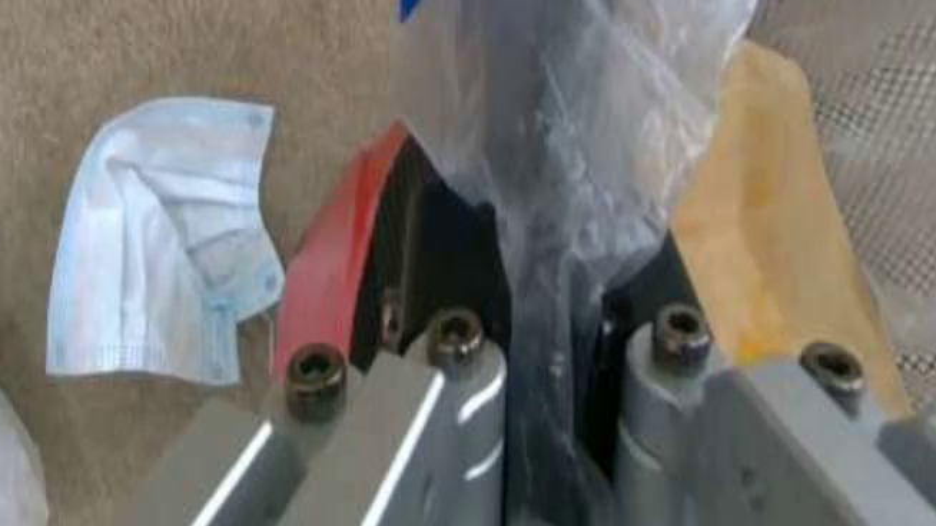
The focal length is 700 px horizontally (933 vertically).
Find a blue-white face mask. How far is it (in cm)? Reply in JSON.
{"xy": [169, 259], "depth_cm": 34.9}
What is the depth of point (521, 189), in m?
0.105
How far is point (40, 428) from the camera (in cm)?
34.4
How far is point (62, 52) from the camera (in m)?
0.363
